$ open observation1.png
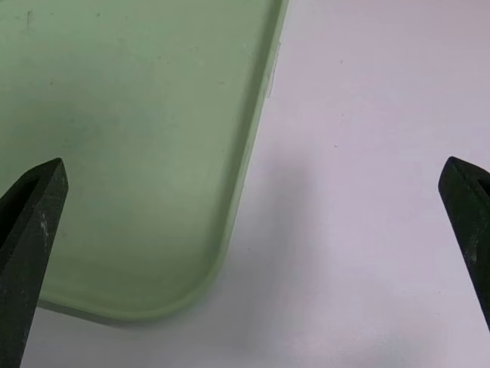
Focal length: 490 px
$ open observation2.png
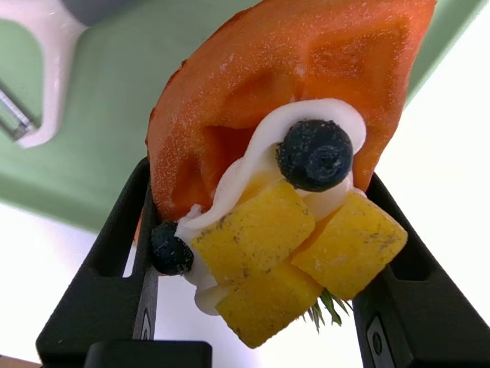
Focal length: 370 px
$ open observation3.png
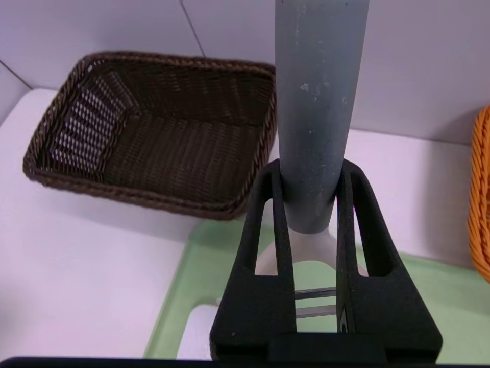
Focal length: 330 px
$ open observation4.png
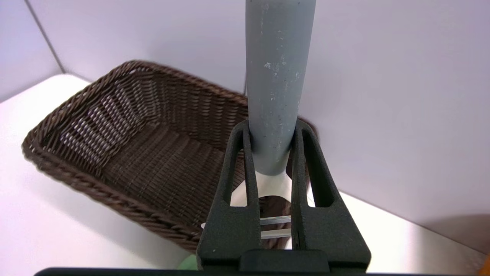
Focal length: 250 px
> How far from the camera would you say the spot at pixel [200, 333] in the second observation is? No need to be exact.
24 centimeters
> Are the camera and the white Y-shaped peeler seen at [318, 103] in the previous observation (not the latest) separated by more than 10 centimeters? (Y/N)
N
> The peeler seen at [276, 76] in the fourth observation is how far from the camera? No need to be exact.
11 centimeters
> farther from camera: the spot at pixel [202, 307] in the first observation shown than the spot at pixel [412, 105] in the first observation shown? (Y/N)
N
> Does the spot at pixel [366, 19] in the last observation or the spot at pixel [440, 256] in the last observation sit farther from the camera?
the spot at pixel [440, 256] in the last observation
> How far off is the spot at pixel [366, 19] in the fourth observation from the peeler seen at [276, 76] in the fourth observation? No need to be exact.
16 centimeters
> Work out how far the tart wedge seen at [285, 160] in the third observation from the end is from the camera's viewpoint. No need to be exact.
7 centimeters
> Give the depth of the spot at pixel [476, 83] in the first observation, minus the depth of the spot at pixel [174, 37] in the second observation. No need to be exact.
10 centimeters
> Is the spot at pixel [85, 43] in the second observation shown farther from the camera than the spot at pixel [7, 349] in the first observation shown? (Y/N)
Y
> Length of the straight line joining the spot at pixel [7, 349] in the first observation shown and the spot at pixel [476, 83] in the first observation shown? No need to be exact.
24 centimeters
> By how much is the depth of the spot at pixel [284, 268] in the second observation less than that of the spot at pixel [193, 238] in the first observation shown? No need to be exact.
11 centimeters
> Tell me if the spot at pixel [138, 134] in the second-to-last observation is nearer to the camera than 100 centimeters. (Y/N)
Y
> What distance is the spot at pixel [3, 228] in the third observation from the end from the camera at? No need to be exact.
18 centimeters
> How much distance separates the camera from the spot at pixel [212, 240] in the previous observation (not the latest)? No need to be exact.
42 centimeters
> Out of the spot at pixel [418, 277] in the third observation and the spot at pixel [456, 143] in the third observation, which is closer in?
the spot at pixel [418, 277] in the third observation
